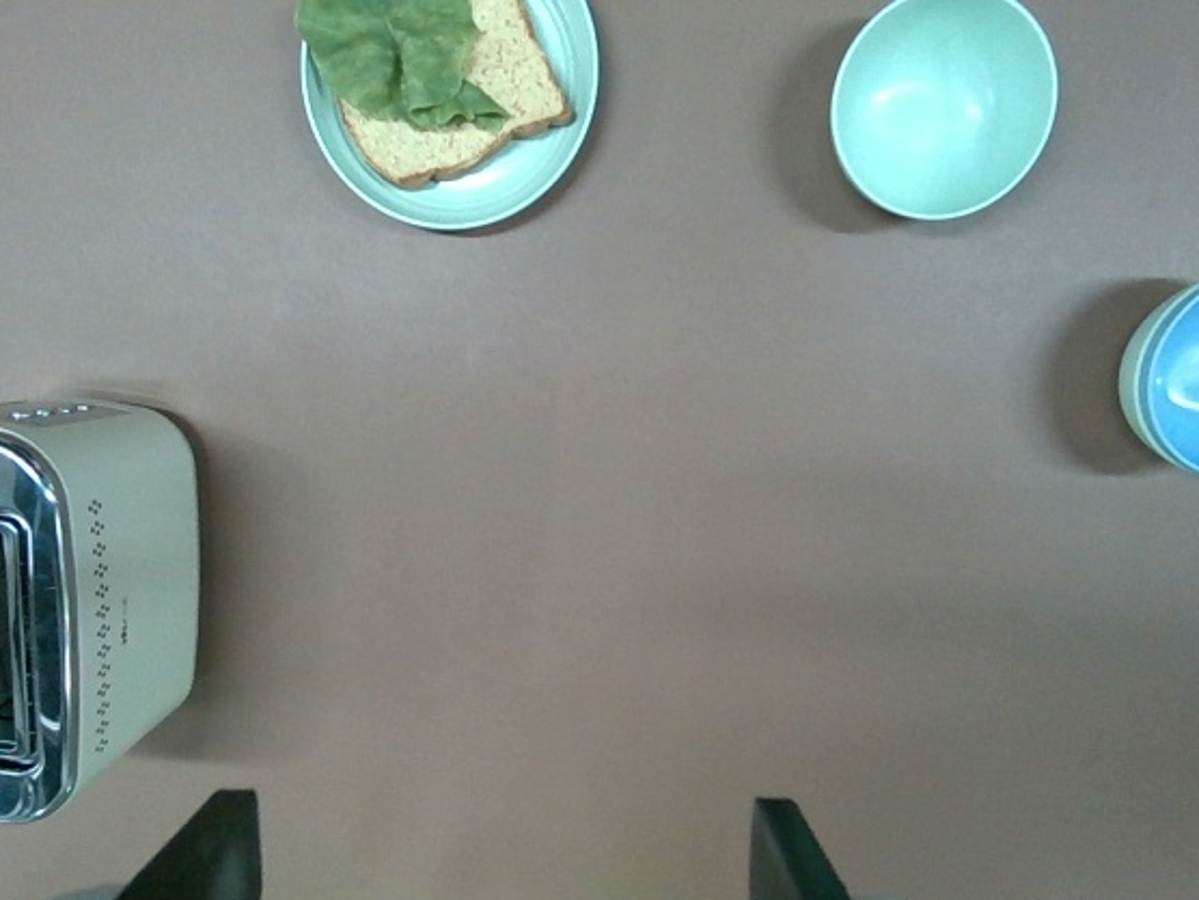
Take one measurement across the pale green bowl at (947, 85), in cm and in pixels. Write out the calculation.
Actual span ≈ 13.2 cm
Edge pixels: (833, 110), (1055, 110)
Span in the image = 1055 - 833 = 222 px
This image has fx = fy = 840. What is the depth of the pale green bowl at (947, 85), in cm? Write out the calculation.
Depth = focal length · actual span / span in the image = 840 · 13.2 / 222 = 49.9 cm
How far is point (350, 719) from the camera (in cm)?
68.0
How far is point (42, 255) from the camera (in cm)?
61.4
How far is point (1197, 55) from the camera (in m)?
0.542
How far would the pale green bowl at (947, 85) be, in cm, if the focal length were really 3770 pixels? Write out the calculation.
Depth = focal length · actual span / span in the image = 3770 · 13.2 / 222 = 224.2 cm
